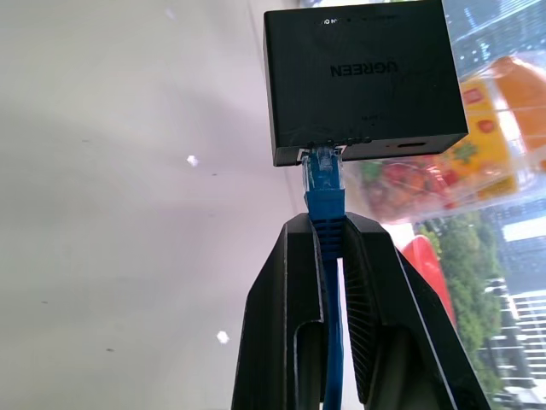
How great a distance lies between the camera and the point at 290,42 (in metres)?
0.094

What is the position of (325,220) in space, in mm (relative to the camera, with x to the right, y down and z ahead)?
(15, 4, 92)

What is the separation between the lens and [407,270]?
7.2cm

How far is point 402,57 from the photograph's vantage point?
3.60 inches

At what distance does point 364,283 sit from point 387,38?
0.069 meters

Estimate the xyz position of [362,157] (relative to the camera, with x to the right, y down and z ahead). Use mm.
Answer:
(28, -15, 101)

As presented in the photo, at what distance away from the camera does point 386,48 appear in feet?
0.303

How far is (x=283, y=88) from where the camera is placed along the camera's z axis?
0.305 feet

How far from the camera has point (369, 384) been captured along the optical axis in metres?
0.066

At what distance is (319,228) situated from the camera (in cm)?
9.2

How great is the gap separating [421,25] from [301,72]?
1.42 inches

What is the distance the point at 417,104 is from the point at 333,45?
28mm

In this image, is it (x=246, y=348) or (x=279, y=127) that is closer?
(x=246, y=348)

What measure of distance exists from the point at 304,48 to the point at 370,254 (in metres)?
0.060

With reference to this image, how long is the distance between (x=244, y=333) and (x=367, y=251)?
0.031m

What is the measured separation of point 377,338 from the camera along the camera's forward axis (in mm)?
61

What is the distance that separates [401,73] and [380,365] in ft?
0.240

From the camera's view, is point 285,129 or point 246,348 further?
point 285,129

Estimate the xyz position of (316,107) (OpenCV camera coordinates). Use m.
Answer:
(0.013, -0.027, 0.092)

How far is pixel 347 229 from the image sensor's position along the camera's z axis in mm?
86

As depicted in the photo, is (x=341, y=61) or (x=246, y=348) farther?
(x=341, y=61)
